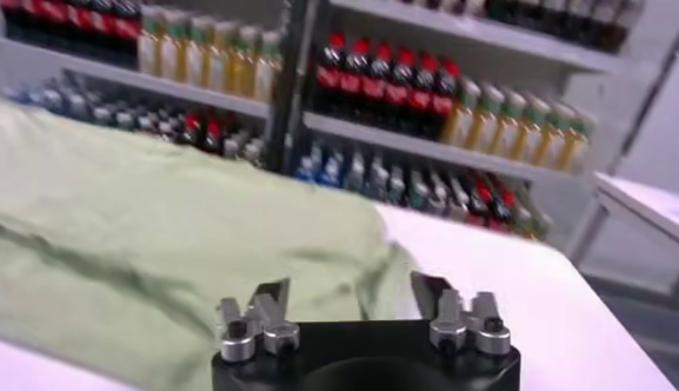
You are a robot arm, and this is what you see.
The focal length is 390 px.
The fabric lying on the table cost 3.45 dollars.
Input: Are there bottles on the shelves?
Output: Yes, many bottles.
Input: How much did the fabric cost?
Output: The fabric cost 3.45 dollars.
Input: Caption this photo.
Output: Fabric on a table near drink shelves
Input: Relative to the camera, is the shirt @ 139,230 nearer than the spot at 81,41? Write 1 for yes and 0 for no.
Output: 1
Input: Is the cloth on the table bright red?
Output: No, it's pale green.
